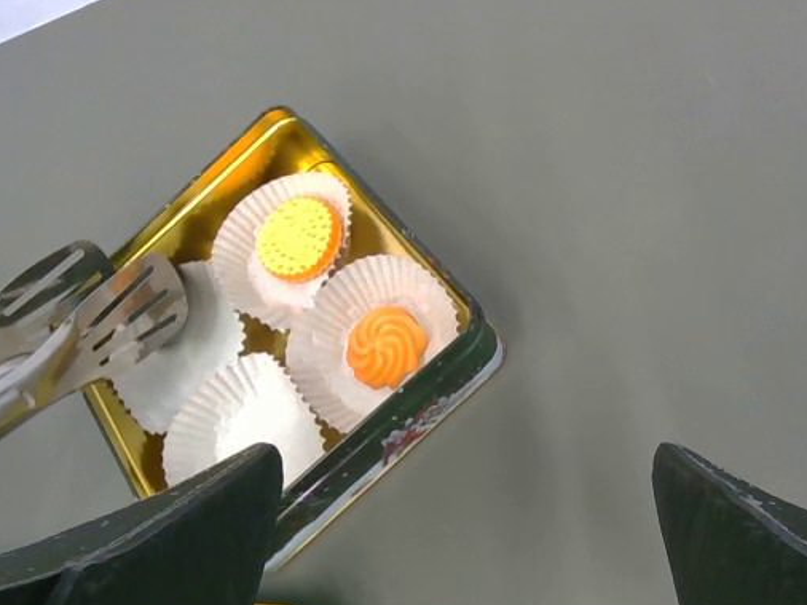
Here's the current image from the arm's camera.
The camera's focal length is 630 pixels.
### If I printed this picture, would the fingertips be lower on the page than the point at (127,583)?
No.

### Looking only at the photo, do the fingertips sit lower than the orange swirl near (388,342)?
Yes.

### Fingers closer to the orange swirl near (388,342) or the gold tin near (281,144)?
The nearer one: the orange swirl.

